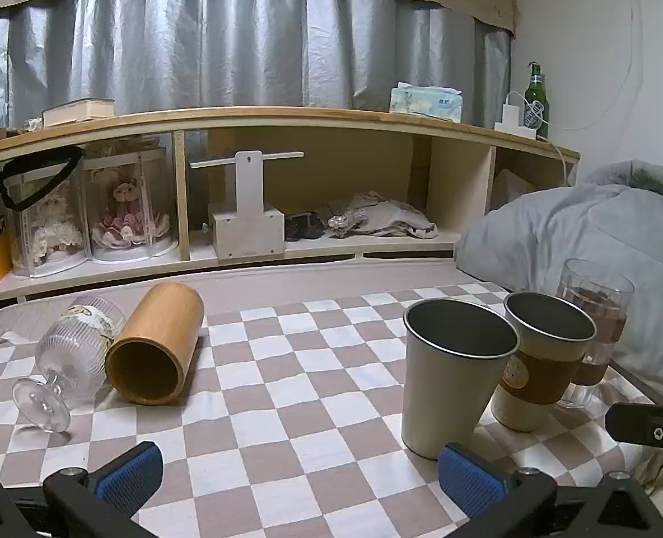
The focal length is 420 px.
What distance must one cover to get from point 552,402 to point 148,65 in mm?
1053

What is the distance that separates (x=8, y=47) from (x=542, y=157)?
1515 millimetres

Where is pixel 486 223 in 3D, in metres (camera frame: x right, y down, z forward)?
(0.328, -0.106, 0.844)

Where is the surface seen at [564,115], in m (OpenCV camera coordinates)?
(0.703, -0.497, 1.072)

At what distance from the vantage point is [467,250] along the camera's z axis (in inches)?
34.04

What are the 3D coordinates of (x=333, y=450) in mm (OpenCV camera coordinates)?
(3, 136, 294)

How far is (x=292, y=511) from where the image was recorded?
23.5cm

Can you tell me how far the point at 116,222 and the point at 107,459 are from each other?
0.61m

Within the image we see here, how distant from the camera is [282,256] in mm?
815

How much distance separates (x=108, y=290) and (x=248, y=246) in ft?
0.89

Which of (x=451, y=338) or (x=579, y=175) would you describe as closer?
(x=451, y=338)

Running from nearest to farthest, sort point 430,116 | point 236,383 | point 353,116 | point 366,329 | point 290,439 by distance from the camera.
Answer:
1. point 290,439
2. point 236,383
3. point 366,329
4. point 353,116
5. point 430,116

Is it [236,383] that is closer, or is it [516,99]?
[236,383]

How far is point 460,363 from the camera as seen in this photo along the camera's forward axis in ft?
0.80

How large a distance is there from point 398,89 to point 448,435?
91.8cm

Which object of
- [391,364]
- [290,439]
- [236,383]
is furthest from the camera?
[391,364]

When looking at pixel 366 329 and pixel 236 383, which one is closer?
pixel 236 383

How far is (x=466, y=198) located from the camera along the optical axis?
1031 millimetres

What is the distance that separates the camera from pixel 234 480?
0.842 ft

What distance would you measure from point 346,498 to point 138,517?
5.61 inches

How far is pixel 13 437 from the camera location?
0.846ft

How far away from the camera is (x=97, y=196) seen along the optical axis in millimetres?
759

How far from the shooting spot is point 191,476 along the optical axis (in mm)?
255
